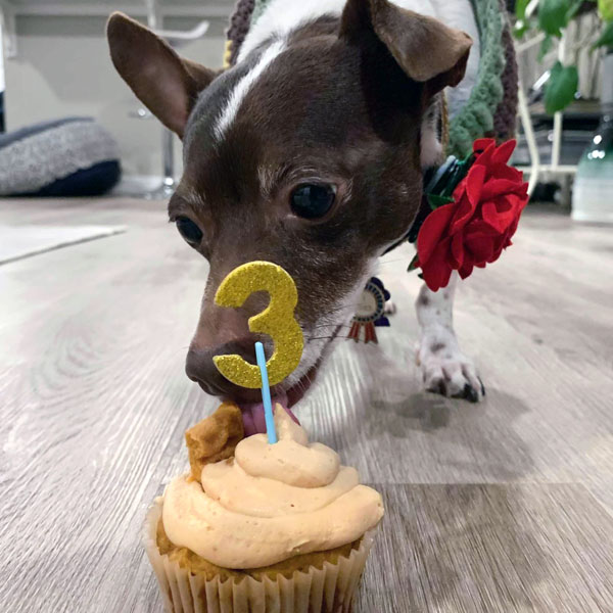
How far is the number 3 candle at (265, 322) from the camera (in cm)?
20.4
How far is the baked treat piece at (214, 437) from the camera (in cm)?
20.0
